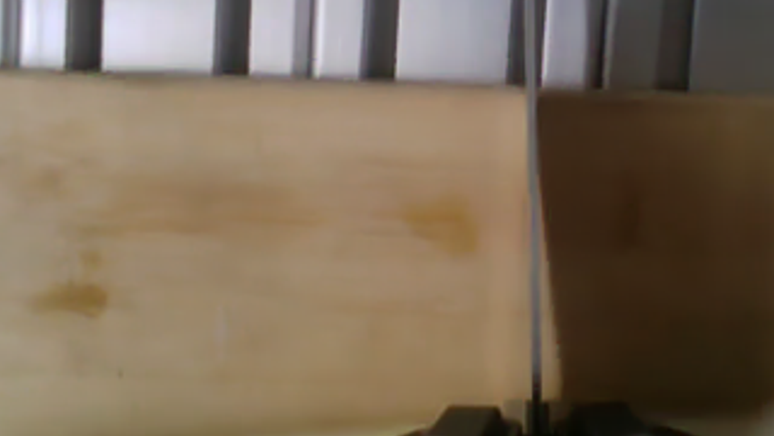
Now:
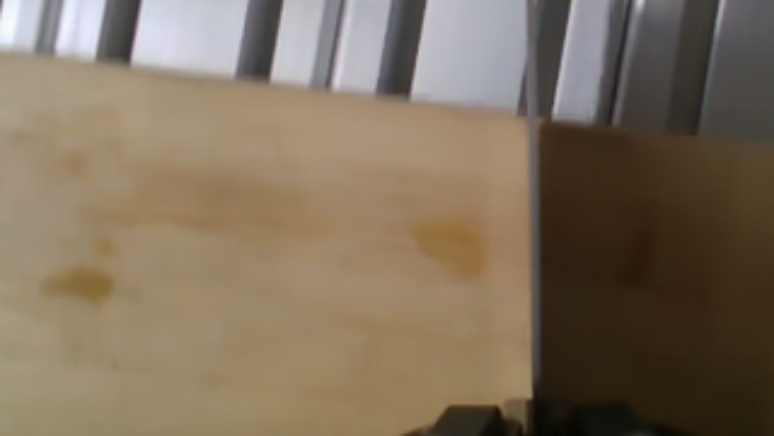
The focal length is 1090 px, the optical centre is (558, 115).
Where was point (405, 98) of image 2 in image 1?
[390, 81]
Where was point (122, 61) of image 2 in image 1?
[90, 70]
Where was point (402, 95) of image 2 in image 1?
[387, 79]
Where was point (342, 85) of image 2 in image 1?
[324, 71]
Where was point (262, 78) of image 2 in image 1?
[239, 73]
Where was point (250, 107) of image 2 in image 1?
[227, 108]
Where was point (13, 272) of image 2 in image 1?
[3, 300]
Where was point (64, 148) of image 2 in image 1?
[39, 171]
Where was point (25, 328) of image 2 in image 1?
[23, 354]
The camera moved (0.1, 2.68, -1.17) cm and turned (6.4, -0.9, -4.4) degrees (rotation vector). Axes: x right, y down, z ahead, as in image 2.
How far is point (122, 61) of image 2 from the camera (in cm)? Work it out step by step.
Match in image 1: (90, 70)
Lens distortion: small
Corrected for the turn = (90, 70) rotated by (-6.4, 0.9, 4.4) degrees = (110, 157)
Disparity in y = 157 − 61 = 96 px
Pixels from centre = 157 − 115 = 42 px
Depth = (focal length × move down − pixels from centre × move ahead) / disparity = (1090 × 2.68 − 42 × (-1.17)) / 96 = (2921.2 − (-49.14)) / 96 = 2970.34 / 96 = 30.9 cm
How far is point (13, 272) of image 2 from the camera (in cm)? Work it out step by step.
Match in image 1: (3, 300)
Lens distortion: small
Corrected for the turn = (3, 300) rotated by (-6.4, 0.9, 4.4) degrees = (-6, 382)
Disparity in y = 382 − 272 = 110 px
Pixels from centre = 382 − 115 = 267 px
Depth = (focal length × move down − pixels from centre × move ahead) / disparity = (1090 × 2.68 − 267 × (-1.17)) / 110 = (2921.2 − (-312.39)) / 110 = 3233.59 / 110 = 29.4 cm
